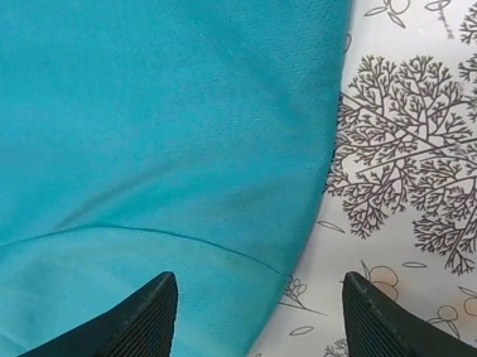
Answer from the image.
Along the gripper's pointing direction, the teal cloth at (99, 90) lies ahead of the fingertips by 86 mm.
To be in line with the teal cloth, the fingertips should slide 65 mm to the left.
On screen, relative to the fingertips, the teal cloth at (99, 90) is higher.
